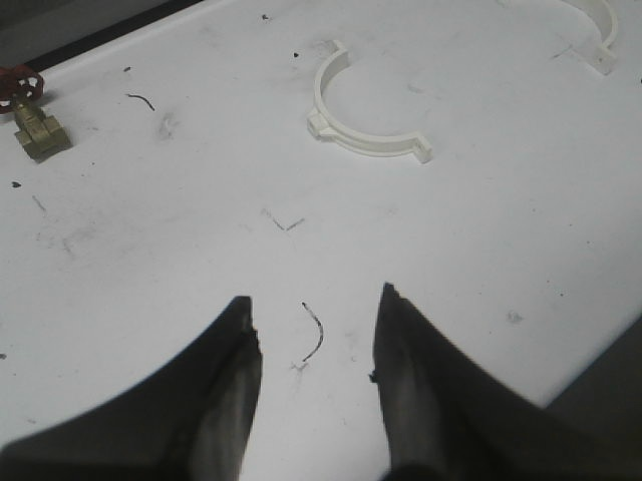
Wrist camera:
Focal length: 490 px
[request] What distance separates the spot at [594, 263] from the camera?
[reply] Approximately 371mm.
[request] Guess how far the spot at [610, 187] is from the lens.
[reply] 405mm, roughly.
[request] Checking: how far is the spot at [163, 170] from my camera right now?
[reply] It's 414mm away.
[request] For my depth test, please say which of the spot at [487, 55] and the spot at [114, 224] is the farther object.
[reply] Probably the spot at [487, 55].
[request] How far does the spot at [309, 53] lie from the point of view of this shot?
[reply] About 485mm from the camera.
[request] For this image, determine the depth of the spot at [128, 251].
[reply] It's 376mm away.
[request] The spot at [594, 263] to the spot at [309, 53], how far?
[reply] About 313mm.
